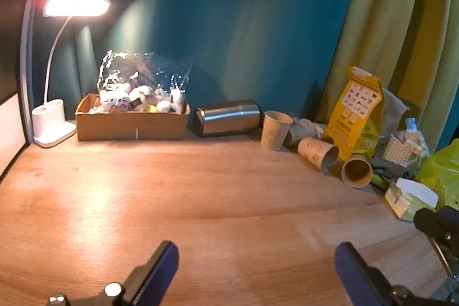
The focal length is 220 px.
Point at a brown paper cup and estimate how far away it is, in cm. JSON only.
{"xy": [321, 153], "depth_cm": 48.6}
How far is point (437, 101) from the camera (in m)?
0.623
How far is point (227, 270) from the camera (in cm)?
25.7
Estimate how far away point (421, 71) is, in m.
0.547
